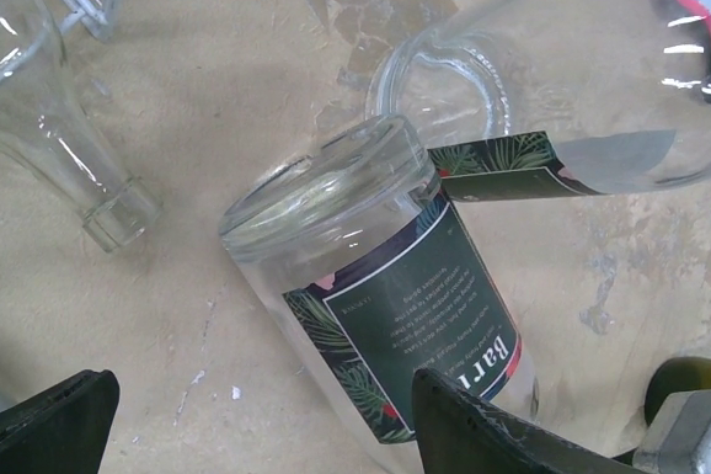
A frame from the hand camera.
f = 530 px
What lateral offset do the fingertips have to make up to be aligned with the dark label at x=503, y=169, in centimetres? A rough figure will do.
Looks like 10 cm to the right.
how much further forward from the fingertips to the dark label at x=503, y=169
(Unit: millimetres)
99 mm ahead.
